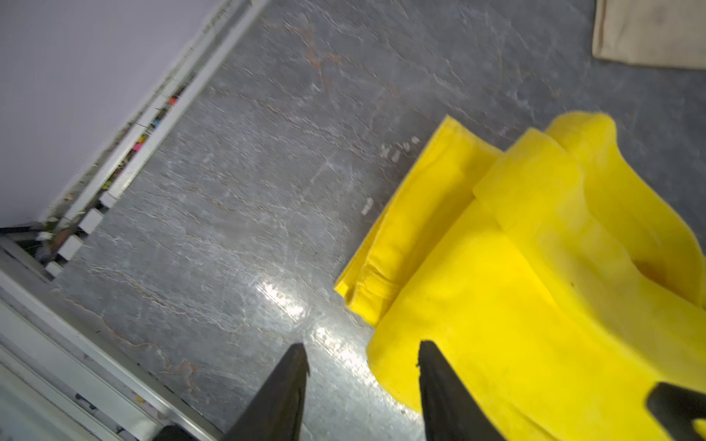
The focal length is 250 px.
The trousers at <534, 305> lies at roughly 159 millimeters from the camera.
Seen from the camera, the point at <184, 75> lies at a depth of 248 millimeters.
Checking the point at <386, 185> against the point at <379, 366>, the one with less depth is the point at <379, 366>.
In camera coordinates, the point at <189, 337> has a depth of 217 millimeters.
